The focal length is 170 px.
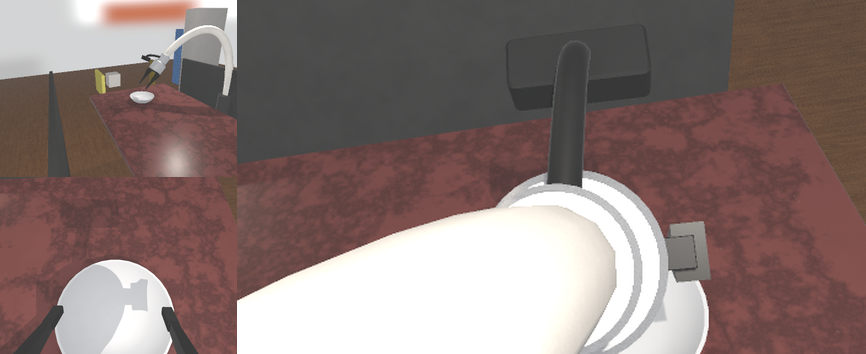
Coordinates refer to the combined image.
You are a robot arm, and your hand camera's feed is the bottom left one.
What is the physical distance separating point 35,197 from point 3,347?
0.267 m

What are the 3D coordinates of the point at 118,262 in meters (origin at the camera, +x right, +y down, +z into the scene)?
(0.000, -0.004, 0.242)

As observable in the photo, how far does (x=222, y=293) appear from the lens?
0.863ft

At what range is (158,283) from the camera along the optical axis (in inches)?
9.11

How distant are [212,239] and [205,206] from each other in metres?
0.073

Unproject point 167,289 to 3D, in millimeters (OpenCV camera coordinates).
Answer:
(79, 39, 264)

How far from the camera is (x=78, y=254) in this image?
0.284 metres

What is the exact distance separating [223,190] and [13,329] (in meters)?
1.781

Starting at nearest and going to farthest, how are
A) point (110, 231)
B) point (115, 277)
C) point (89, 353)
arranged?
1. point (89, 353)
2. point (115, 277)
3. point (110, 231)

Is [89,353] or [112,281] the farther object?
[112,281]

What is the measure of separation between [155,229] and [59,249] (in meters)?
0.176

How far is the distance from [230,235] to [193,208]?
84 millimetres

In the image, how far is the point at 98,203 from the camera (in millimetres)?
324

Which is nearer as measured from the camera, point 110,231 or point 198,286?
point 198,286

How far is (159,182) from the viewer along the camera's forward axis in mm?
345

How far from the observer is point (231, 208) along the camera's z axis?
4.503 feet

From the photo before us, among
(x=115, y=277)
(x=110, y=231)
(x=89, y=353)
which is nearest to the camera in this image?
(x=89, y=353)

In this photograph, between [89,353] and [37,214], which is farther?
[37,214]

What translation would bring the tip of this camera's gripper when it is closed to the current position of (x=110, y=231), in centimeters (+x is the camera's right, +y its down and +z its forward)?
(-0.8, -10.3, 14.8)

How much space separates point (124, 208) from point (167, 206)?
3.32 inches

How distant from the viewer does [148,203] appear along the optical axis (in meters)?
0.326

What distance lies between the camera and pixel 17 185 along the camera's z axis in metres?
0.338

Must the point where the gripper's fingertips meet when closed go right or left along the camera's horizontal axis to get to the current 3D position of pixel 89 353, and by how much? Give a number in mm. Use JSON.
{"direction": "left", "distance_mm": 32}

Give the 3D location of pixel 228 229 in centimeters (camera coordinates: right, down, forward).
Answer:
(20.4, -6.8, 30.6)

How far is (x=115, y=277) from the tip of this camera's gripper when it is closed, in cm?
10.5

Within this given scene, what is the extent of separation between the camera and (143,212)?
1.042 feet
